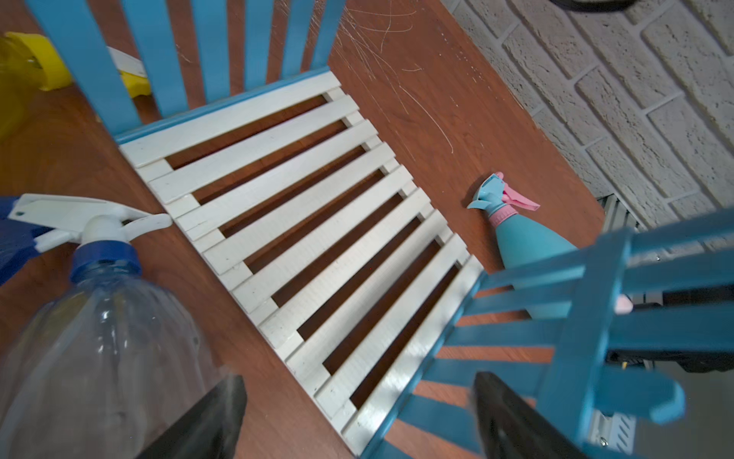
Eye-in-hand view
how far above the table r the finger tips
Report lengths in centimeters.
12.6cm.
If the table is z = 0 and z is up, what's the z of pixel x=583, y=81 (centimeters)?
7.0cm.
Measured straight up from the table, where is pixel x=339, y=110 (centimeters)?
1.6cm.
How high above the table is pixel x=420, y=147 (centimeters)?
0.0cm.
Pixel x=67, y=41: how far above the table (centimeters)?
8.7cm.
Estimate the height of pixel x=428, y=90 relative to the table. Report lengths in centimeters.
0.0cm.
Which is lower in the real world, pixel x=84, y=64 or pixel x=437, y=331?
Pixel x=437, y=331.
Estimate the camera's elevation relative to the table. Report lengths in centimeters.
22.5cm.
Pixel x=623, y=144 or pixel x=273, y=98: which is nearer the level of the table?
Pixel x=273, y=98.
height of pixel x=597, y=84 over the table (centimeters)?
8.1cm.
